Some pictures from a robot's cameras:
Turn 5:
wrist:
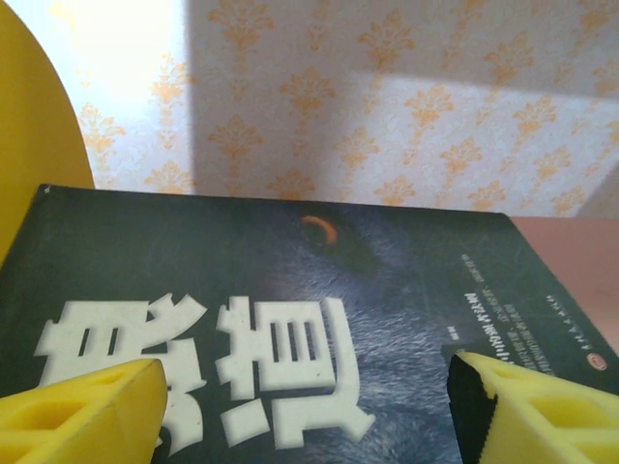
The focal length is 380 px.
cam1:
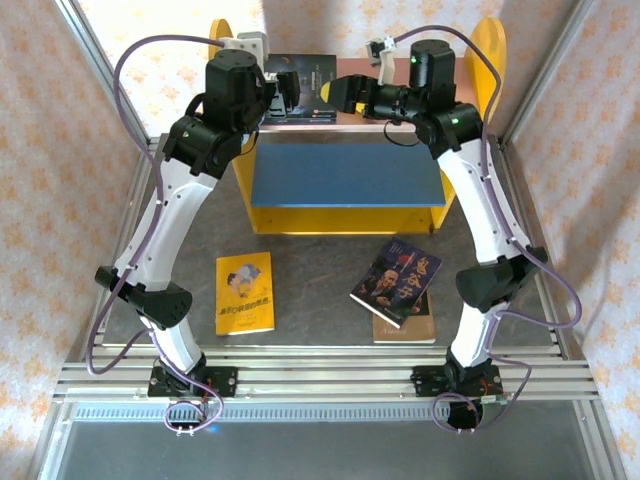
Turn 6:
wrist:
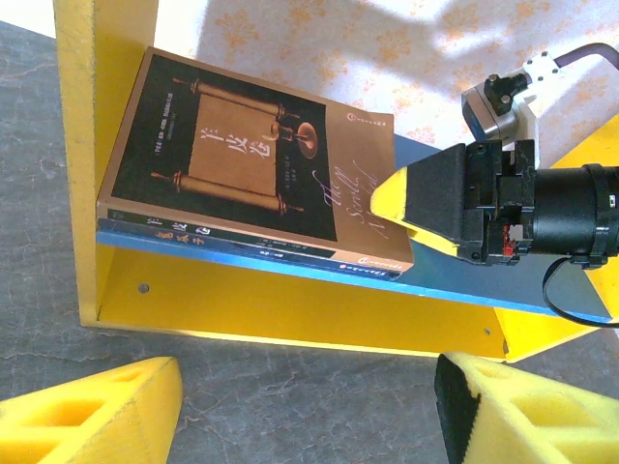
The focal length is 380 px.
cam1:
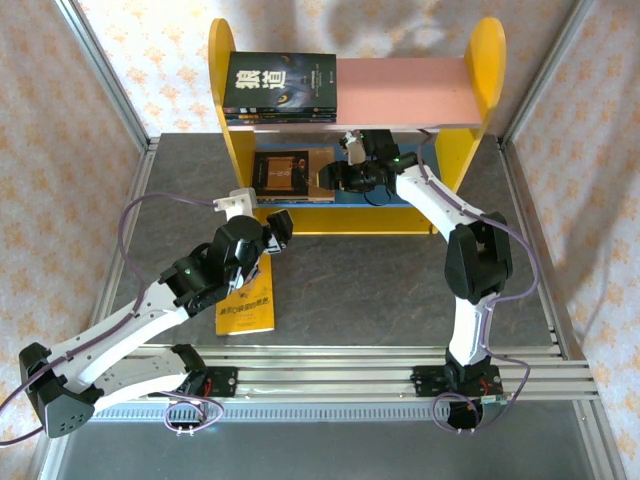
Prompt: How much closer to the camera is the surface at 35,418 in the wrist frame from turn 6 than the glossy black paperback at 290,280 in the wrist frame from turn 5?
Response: 7.2 cm.

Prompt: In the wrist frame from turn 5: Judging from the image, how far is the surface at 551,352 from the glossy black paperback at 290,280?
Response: 9.9 cm.

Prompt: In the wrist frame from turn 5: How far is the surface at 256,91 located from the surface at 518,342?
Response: 33.4 cm.

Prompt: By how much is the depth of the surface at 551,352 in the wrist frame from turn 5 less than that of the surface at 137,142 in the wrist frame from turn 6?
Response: 9.3 cm.

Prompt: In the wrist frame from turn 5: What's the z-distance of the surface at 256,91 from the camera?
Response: 38.6 cm.

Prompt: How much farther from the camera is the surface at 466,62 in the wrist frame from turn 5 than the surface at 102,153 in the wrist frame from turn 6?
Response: 20.9 cm.

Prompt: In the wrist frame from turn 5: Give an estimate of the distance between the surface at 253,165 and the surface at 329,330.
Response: 34.3 cm.

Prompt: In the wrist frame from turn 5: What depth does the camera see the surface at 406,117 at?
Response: 43.3 cm.

